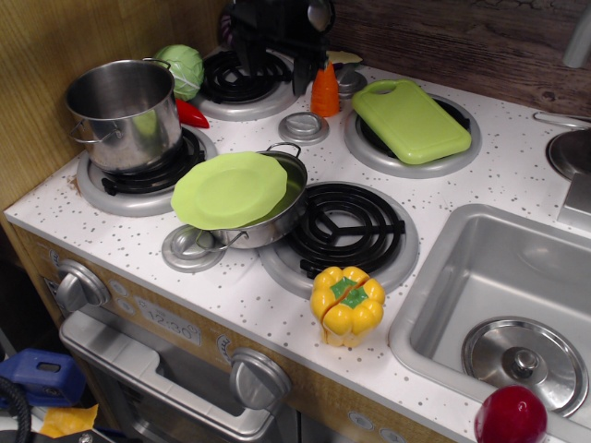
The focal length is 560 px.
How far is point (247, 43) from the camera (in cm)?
51.2
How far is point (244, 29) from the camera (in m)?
0.503
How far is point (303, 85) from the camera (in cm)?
51.3
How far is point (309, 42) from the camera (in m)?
0.477
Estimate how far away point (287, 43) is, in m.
0.500
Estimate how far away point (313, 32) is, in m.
0.482
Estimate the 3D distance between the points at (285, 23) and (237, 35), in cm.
5.7
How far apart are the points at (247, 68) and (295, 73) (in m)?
0.058
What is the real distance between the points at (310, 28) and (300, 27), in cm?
0.9
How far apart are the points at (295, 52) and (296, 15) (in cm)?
3.1
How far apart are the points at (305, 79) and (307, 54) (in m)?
0.024
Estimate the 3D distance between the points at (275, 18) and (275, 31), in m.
0.015
